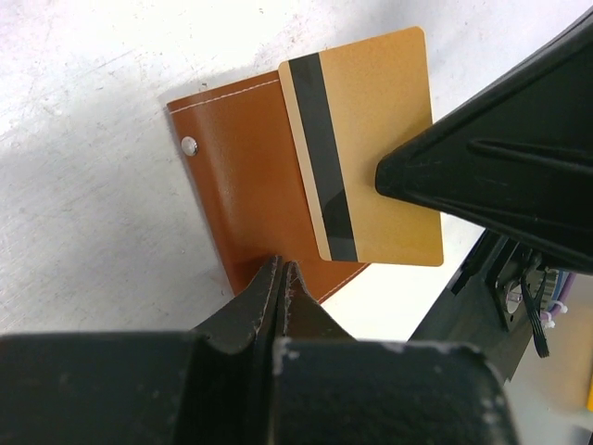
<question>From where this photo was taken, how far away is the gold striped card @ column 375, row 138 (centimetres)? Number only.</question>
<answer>13.0</answer>
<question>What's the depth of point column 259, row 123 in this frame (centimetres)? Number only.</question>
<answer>13.9</answer>
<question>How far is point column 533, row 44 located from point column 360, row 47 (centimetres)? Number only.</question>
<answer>28.0</answer>
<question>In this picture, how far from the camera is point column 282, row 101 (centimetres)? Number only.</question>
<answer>14.2</answer>
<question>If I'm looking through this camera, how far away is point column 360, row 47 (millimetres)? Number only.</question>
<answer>119</answer>
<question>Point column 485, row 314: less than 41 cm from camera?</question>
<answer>yes</answer>
